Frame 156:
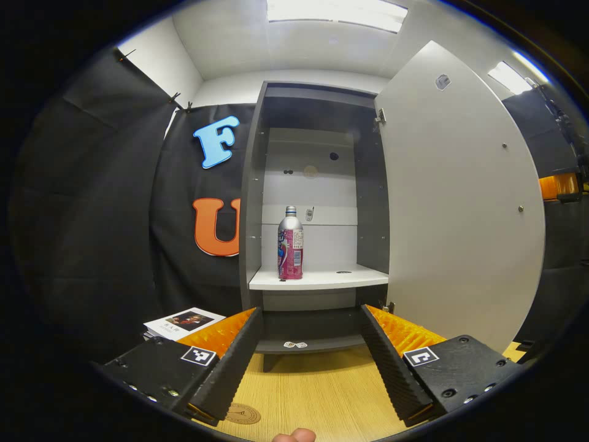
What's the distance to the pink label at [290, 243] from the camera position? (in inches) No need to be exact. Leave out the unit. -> 18
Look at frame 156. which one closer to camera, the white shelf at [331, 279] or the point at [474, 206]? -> point at [474, 206]
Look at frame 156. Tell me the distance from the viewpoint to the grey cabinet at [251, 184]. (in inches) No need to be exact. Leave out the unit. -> 18
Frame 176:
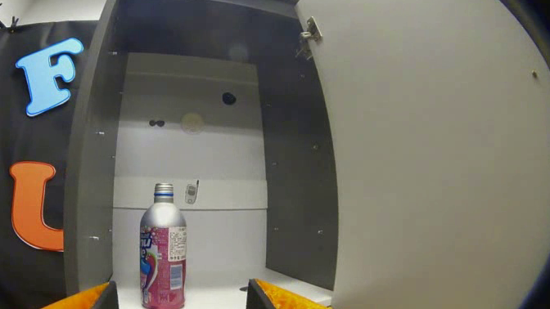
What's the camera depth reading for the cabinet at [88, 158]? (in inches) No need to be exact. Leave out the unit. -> 10
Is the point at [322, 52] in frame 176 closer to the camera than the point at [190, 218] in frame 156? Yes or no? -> yes
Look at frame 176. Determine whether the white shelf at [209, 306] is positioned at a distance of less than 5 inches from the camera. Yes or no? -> no
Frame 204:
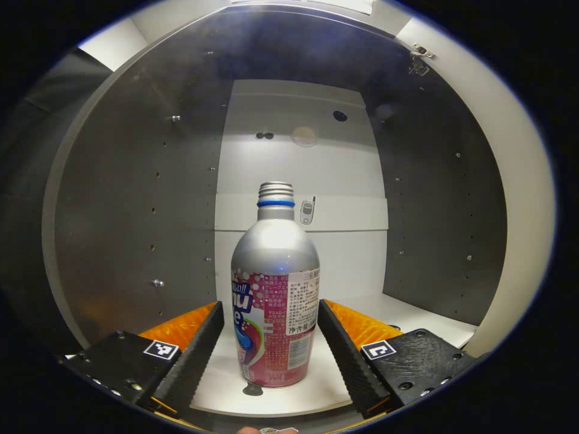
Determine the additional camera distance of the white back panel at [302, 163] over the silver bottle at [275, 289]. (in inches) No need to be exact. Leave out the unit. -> 10
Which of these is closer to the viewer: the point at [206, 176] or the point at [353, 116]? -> point at [206, 176]
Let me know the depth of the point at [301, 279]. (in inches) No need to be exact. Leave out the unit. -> 4
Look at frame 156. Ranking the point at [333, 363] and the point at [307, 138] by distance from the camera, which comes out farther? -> point at [307, 138]
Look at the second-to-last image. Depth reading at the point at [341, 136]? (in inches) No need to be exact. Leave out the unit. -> 15
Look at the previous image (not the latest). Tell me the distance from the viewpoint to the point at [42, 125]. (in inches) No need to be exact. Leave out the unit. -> 22
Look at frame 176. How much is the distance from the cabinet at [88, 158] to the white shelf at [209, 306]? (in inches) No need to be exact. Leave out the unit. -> 11
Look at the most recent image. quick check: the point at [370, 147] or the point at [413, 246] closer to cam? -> point at [413, 246]
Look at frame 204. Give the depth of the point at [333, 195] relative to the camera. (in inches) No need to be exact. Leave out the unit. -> 14
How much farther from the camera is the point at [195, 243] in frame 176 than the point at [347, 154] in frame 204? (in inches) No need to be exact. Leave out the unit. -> 5
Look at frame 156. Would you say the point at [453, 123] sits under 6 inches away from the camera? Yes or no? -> no
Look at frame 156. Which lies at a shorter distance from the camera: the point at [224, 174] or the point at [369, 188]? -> point at [369, 188]
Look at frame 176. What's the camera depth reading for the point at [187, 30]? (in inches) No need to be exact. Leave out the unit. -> 19
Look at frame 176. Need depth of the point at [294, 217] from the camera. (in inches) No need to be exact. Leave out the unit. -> 20
